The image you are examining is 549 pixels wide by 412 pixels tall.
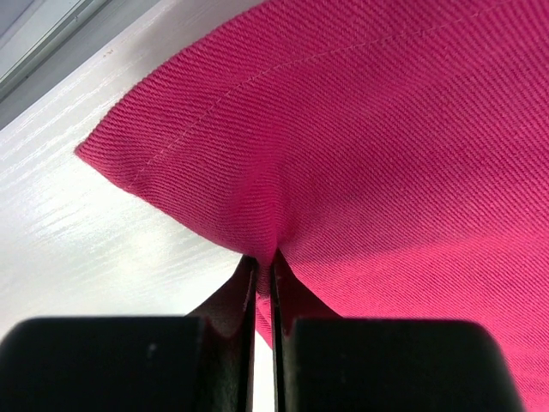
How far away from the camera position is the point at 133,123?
0.338ft

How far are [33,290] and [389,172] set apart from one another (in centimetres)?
23.5

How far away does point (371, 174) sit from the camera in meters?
0.113

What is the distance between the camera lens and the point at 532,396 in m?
0.161

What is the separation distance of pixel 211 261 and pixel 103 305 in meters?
0.104

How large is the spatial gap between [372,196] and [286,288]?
0.155ft

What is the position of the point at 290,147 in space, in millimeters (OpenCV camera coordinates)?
(5, -20, 113)

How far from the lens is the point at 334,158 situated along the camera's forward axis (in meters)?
0.113

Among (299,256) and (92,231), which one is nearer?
(299,256)

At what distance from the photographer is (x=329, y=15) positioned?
8.6 centimetres

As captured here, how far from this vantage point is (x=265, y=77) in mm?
97

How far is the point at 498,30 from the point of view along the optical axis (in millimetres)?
87

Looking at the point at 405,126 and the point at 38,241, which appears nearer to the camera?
the point at 405,126

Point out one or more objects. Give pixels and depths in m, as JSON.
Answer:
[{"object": "trousers", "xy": [359, 129], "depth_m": 0.106}]

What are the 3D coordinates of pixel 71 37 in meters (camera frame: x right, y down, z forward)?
(-0.061, -0.051, 0.100)

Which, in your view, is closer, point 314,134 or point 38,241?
point 314,134

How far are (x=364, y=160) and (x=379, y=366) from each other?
8.8 centimetres

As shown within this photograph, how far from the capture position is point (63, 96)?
0.114 meters
